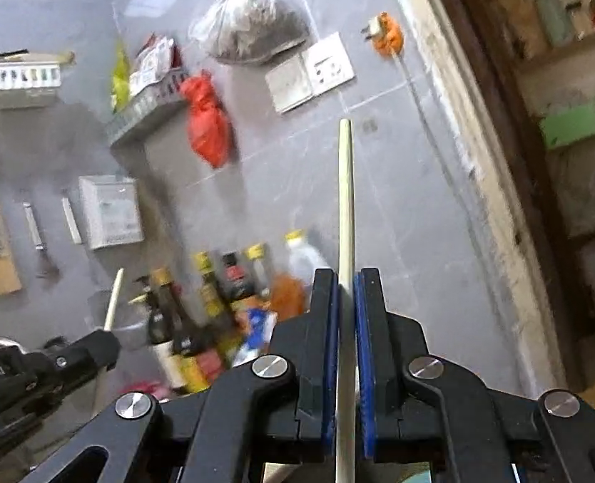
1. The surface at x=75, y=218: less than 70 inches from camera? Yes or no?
yes
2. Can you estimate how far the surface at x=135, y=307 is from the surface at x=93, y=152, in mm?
That's roughly 378 millimetres.
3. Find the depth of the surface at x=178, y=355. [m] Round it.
I'd estimate 0.82 metres.
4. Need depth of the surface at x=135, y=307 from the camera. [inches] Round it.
That's 37 inches.
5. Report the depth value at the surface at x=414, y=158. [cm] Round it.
Looks like 67 centimetres.
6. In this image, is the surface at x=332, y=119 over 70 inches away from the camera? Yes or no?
no
